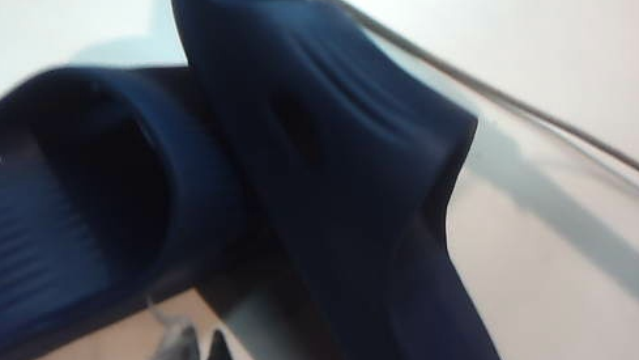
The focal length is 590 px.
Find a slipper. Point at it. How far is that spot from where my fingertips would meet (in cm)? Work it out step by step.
Where the fingertips would meet: at (200, 352), depth ≈ 9.5 cm
Slipper: at (349, 151), depth ≈ 22.7 cm
Ahead = object depth − fingertip depth = 22.7 − 9.5 = 13.2 cm
Right of the fingertips ≈ 4.4 cm
Down from the fingertips ≈ -2.4 cm
Distance = √(ahead² + right² + down²) = √(13.2² + 4.4² + (-2.4)²) = 14.1 cm
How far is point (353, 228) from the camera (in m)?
0.229
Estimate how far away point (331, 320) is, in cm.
24.9
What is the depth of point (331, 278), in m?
0.242
